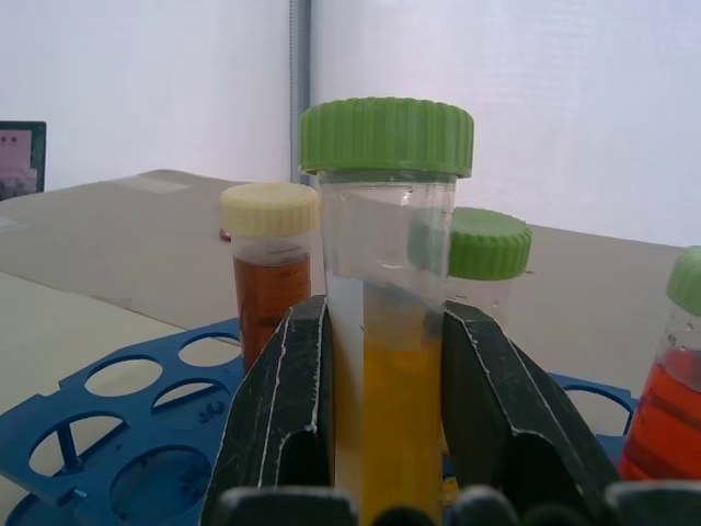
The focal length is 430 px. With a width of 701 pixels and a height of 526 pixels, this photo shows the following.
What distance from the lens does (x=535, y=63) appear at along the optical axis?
72.6 centimetres

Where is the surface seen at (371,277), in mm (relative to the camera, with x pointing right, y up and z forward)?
(5, -3, 75)

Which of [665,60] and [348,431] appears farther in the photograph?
[665,60]

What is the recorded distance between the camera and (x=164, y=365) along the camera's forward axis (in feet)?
0.56

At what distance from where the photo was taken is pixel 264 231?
0.14 m

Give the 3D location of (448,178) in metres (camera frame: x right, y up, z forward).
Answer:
(0.018, 0.015, 0.076)

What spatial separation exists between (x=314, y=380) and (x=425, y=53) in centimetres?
85.0

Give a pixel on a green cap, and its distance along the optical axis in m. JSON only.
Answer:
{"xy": [387, 138], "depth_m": 0.069}

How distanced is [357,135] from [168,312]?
0.882ft

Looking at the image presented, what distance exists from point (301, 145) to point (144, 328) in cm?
24.5

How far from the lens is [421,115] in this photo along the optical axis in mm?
69

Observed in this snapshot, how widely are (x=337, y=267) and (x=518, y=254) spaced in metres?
0.07

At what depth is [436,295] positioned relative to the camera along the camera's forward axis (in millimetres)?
78

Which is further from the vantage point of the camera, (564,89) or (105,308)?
(564,89)

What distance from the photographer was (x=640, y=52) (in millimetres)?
663

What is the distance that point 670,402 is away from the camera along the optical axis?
0.379 feet

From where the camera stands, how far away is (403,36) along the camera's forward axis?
2.630ft

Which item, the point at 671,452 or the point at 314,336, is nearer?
the point at 314,336
